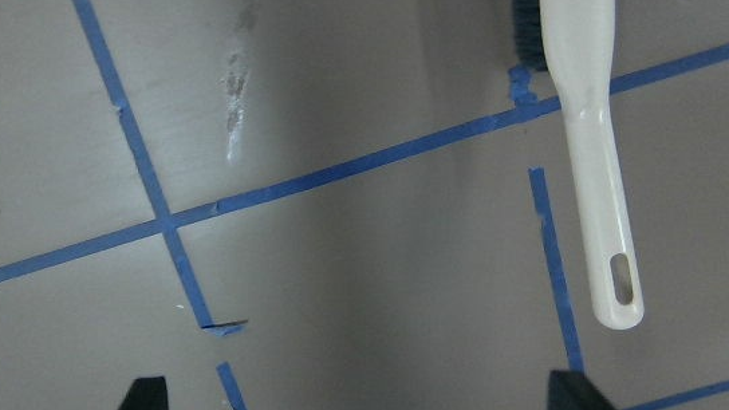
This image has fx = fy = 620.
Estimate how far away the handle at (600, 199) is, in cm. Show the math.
Physical size ≈ 12.5 cm
Endpoints: (586, 109), (622, 329)
Size in pixels = √((622 − 586)² + (329 − 109)²) = 223 px
Distance = focal length × physical size / size in pixels = 620 × 12.5 / 223 = 34.8 cm
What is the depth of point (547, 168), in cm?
40.3
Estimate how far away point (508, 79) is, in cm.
38.6
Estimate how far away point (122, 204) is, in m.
0.405
